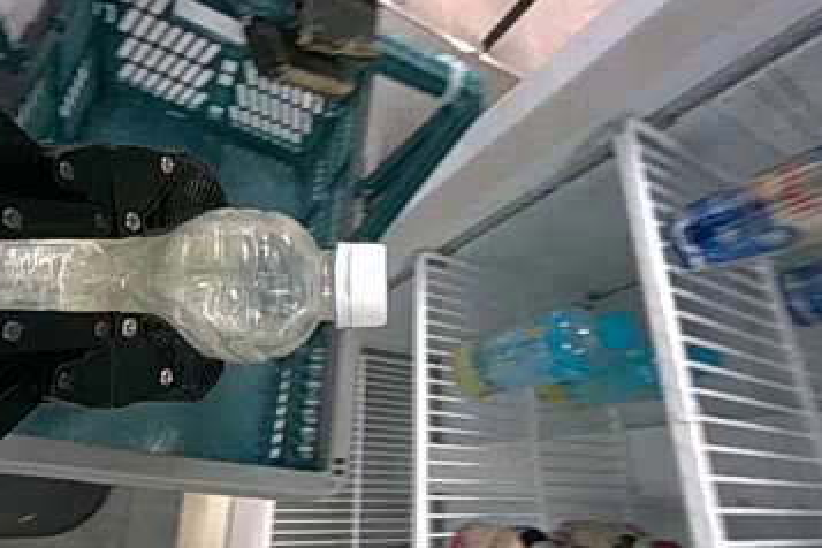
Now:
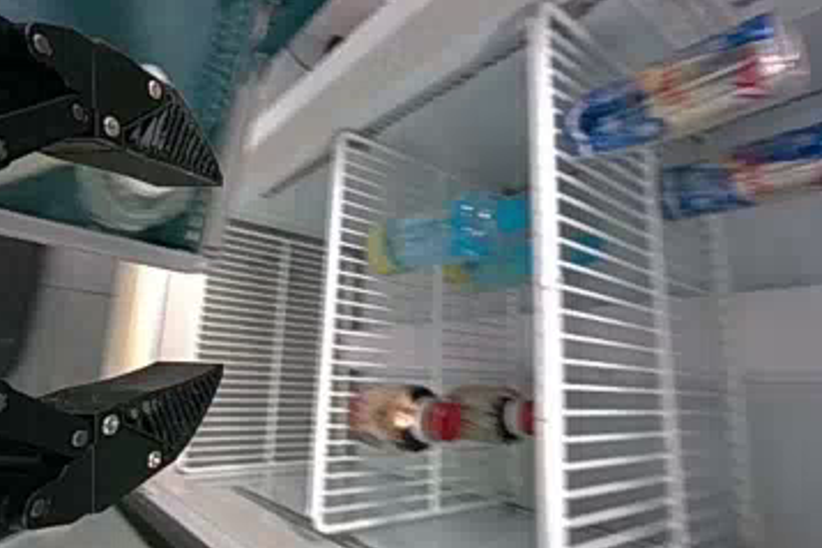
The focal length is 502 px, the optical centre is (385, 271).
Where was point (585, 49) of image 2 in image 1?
[678, 158]
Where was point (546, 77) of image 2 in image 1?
[643, 190]
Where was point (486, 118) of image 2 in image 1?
[570, 229]
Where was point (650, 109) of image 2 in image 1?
[773, 217]
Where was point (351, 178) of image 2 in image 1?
[433, 297]
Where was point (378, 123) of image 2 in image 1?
[456, 240]
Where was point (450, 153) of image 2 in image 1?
[532, 264]
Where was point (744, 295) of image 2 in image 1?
out of view
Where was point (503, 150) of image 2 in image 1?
[588, 258]
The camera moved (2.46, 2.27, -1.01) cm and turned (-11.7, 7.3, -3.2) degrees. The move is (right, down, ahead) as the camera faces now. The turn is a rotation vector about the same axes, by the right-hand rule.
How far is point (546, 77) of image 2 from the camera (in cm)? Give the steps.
Same point in image 1: (643, 190)
Lens distortion: small
With the camera's turn undone = (643, 190) rotated by (11.7, -7.3, 3.2) degrees = (584, 101)
Disparity in x = 584 - 546 = 38 px
Pixels from centre = 584 - 385 = 199 px
Depth = (focal length * move right - pixels from centre * move ahead) / disparity = (502 * 2.46 - 199 * (-1.01)) / 38 = (1234.92 - (-200.99)) / 38 = 1435.91 / 38 = 37.8 cm
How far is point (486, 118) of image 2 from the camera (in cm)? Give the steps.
Same point in image 1: (570, 229)
Lens distortion: small
With the camera's turn undone = (570, 229) rotated by (11.7, -7.3, 3.2) degrees = (510, 135)
Disparity in x = 510 - 486 = 24 px
Pixels from centre = 510 - 385 = 125 px
Depth = (focal length * move right - pixels from centre * move ahead) / disparity = (502 * 2.46 - 125 * (-1.01)) / 24 = (1234.92 - (-126.25)) / 24 = 1361.17 / 24 = 56.7 cm
